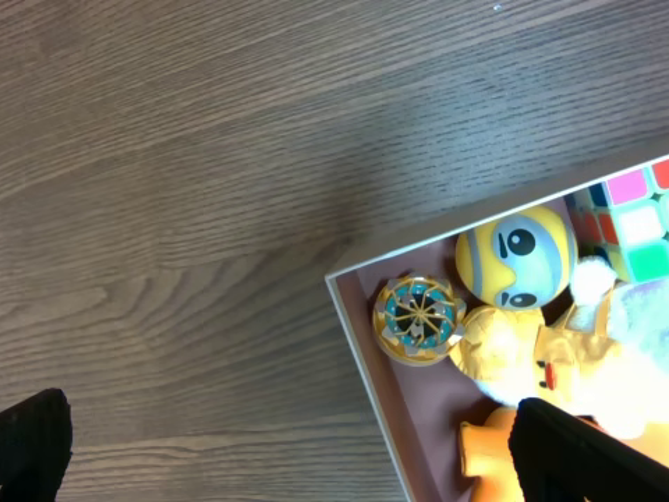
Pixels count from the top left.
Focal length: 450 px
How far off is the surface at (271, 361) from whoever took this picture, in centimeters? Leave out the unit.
31.2

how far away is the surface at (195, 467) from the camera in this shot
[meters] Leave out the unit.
0.332

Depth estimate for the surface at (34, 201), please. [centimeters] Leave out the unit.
32.6

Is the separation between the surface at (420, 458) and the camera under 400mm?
Yes

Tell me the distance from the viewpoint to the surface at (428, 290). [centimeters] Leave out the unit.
26.1

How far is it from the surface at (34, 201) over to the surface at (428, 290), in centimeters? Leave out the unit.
29.6

